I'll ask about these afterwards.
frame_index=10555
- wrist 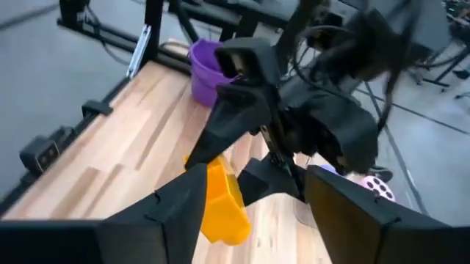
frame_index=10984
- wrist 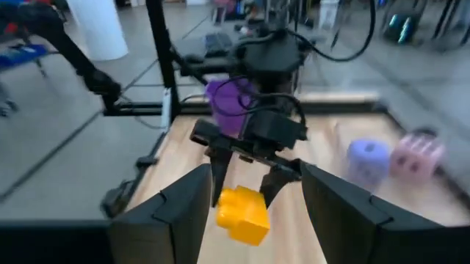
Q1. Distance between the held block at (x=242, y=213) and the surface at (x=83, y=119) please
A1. approx. 2.931 metres

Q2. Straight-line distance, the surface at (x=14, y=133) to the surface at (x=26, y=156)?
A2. approx. 0.575 metres

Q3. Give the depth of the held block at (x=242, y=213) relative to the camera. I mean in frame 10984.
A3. approx. 0.270 metres

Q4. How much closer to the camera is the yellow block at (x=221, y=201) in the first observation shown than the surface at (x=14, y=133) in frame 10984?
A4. 2.292 metres

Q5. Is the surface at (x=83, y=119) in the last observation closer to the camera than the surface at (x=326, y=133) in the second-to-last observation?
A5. no

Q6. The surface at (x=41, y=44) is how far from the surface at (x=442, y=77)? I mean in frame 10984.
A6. approx. 5.537 metres

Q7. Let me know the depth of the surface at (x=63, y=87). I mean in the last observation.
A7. approx. 3.428 metres

